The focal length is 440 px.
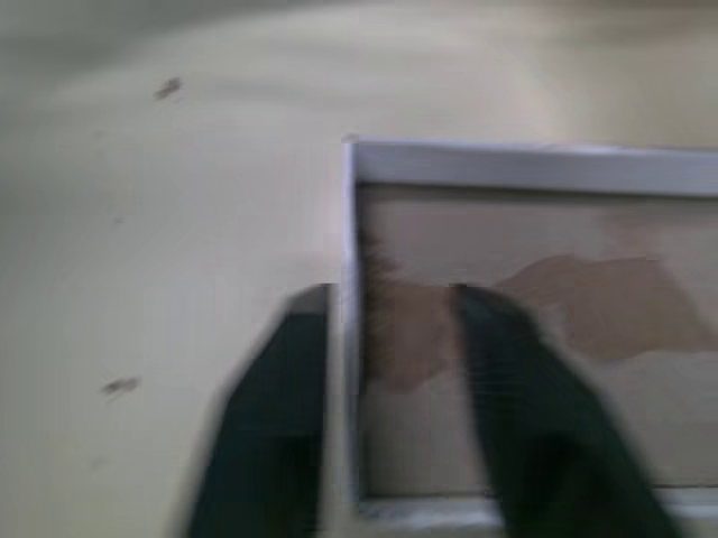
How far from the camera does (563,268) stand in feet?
0.432

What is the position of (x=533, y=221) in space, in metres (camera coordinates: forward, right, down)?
(0.141, 0.057, -0.015)

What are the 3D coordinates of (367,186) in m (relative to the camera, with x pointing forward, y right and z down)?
(0.138, 0.004, -0.026)

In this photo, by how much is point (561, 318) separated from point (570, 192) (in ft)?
0.159

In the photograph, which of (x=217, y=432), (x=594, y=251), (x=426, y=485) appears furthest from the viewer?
(x=594, y=251)

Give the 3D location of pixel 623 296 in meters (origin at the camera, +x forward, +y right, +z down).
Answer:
(0.128, 0.079, 0.008)

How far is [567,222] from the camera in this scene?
0.142 m

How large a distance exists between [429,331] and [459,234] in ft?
0.113

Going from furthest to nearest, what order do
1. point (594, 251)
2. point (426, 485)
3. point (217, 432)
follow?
point (594, 251) → point (426, 485) → point (217, 432)

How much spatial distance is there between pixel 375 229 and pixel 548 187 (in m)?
0.062

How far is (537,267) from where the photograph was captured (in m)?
0.130

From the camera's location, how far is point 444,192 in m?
0.141

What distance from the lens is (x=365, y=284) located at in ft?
0.376

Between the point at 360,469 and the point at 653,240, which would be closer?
the point at 360,469

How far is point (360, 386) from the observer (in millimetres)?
103

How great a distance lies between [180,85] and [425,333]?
13.6 centimetres

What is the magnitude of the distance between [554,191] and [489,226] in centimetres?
2.9

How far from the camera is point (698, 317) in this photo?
0.423 feet

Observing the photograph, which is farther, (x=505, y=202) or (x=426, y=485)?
(x=505, y=202)

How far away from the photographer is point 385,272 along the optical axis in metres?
0.117

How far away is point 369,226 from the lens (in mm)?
127

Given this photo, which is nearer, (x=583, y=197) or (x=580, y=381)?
(x=580, y=381)

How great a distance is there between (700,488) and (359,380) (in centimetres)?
9.2
